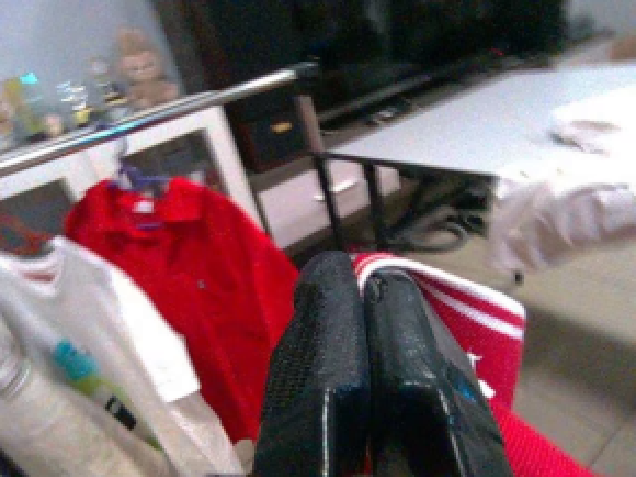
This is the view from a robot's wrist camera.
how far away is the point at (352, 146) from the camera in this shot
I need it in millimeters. 858
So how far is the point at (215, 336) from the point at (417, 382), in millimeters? 627
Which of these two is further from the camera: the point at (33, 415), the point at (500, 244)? point at (500, 244)
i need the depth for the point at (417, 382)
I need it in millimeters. 56
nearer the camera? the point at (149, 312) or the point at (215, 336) point at (149, 312)
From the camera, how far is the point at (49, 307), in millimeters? 545
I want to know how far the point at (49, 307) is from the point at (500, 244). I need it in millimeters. 631
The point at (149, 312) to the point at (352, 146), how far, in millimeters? 535
